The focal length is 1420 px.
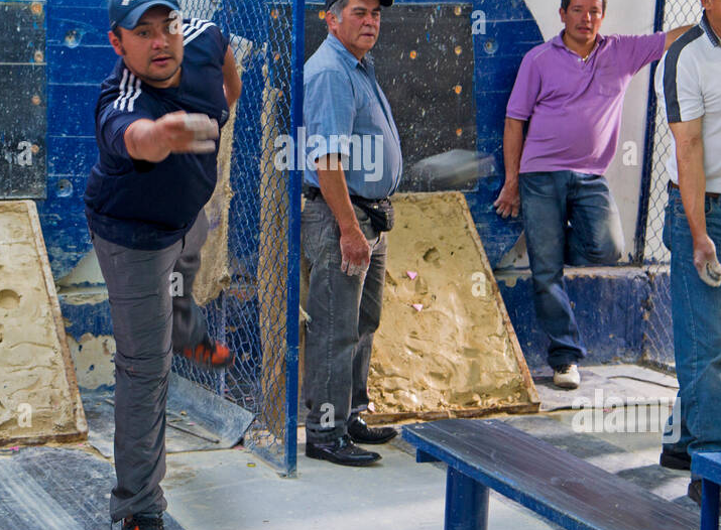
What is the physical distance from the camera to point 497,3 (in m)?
8.36

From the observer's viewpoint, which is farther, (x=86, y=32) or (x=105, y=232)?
(x=86, y=32)

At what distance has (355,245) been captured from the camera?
636 centimetres

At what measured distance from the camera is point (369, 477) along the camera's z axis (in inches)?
255

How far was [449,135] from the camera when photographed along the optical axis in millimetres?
8246

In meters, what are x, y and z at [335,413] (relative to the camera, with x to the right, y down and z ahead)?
(-0.12, 0.69, 6.67)

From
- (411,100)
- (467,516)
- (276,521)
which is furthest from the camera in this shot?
(411,100)

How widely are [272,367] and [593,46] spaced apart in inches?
108

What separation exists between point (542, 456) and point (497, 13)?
4.08m

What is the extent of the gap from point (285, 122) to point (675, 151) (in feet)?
6.18

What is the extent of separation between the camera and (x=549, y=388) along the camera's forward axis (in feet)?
26.8

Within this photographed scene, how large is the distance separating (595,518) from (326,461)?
2592 mm

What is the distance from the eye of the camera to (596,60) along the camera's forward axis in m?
8.00

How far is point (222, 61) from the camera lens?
5258mm

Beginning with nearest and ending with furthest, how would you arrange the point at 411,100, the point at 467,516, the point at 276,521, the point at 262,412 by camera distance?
the point at 467,516
the point at 276,521
the point at 262,412
the point at 411,100

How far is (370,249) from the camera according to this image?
664 centimetres

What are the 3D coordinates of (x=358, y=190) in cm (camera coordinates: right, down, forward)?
(-1, -34, 650)

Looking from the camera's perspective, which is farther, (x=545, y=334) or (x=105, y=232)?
(x=545, y=334)

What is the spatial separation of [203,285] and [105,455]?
3.60ft

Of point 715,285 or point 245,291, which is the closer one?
point 715,285

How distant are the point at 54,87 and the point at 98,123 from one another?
268cm

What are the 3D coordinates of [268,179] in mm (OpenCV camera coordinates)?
(-444, -412, 6840)

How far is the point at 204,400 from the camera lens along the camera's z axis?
289 inches
